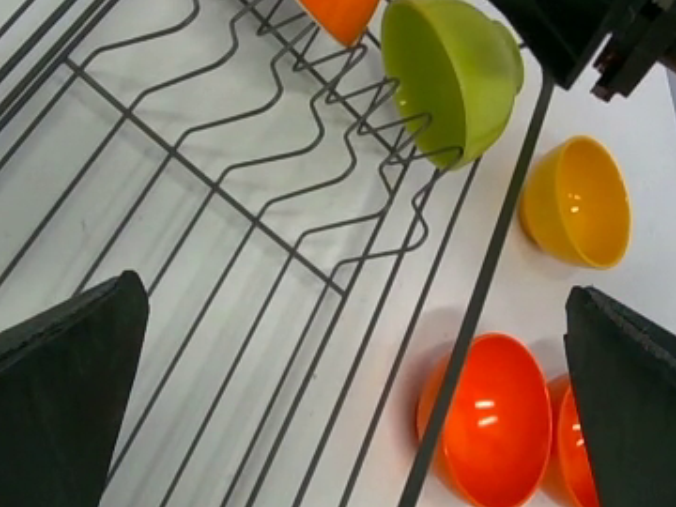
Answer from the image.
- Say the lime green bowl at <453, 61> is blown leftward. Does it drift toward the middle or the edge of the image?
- the middle
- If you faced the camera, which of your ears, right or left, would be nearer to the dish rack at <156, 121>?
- right
